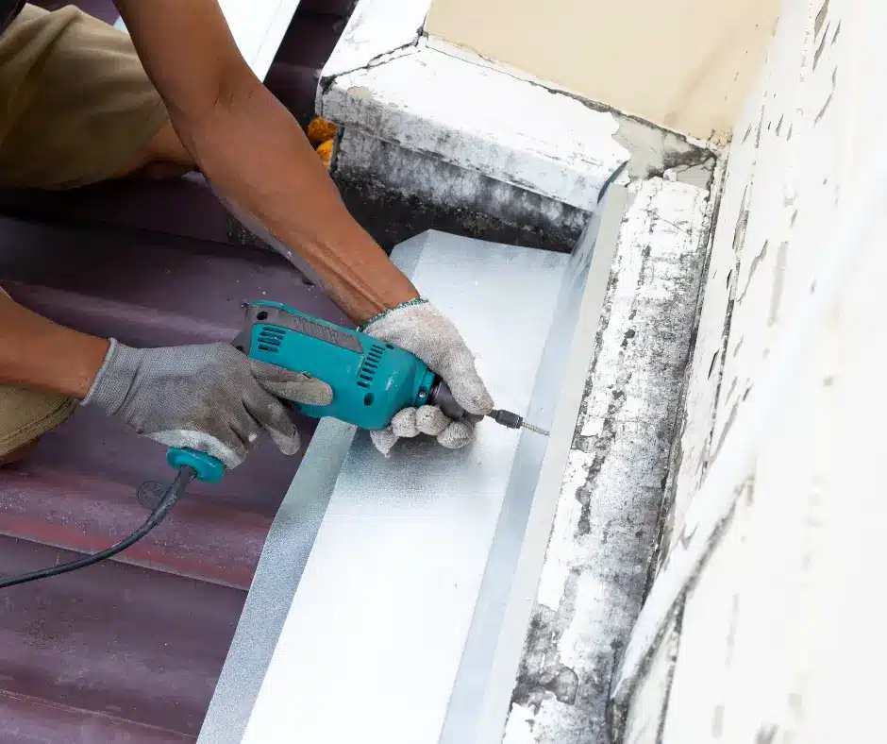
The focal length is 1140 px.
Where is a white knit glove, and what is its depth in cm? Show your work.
Pixel: (202, 397)
Edges: (92, 382), (326, 403)
Size in pixels = sqrt((326 - 92)^2 + (403 - 382)^2) = 235 px
Physical size ≈ 20.7 cm
Depth = focal length * physical size / size in pixels = 1140 * 20.7 / 235 = 100.4 cm
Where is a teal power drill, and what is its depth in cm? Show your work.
Pixel: (345, 372)
Edges: (235, 344), (546, 431)
Size in pixels = sqrt((546 - 235)^2 + (431 - 344)^2) = 323 px
Physical size ≈ 27.6 cm
Depth = focal length * physical size / size in pixels = 1140 * 27.6 / 323 = 97.4 cm
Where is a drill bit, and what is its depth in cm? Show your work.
Pixel: (514, 421)
Edges: (489, 413), (548, 433)
Size in pixels = sqrt((548 - 489)^2 + (433 - 413)^2) = 62 px
Physical size ≈ 5.3 cm
Depth = focal length * physical size / size in pixels = 1140 * 5.3 / 62 = 97.5 cm
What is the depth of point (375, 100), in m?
1.057
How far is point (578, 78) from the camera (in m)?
1.052
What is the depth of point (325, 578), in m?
0.921
